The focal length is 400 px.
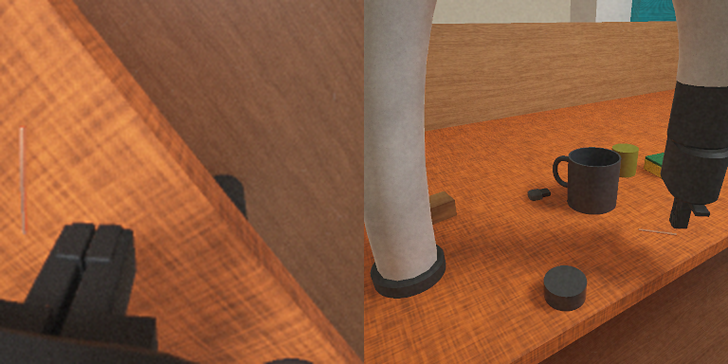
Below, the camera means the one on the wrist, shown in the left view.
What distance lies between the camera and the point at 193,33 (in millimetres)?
708

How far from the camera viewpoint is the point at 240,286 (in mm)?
197

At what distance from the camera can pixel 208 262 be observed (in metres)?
0.19

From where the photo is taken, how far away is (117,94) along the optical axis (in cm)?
15.6
